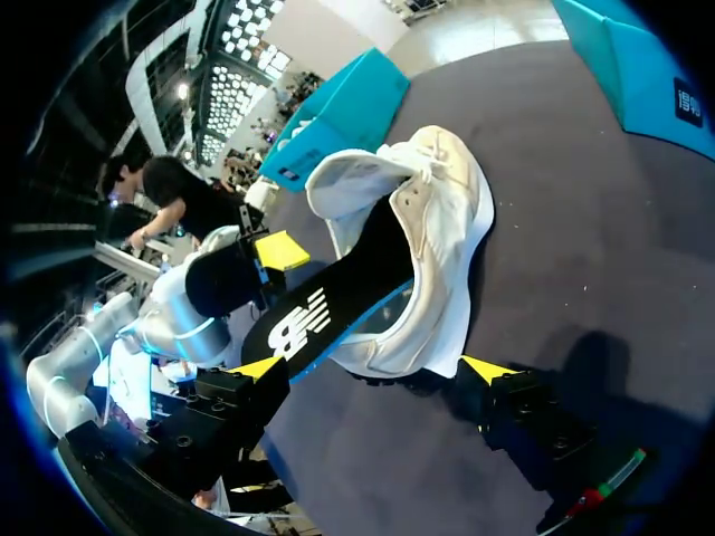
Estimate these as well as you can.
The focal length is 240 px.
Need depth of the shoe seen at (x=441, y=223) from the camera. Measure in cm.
16.7 cm.
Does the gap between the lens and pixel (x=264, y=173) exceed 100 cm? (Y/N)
N.
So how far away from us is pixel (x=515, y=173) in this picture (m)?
0.204 m.
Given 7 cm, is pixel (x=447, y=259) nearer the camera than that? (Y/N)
N.
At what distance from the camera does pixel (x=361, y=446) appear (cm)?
22.4 cm.
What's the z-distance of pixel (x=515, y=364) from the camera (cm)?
15.5 cm.
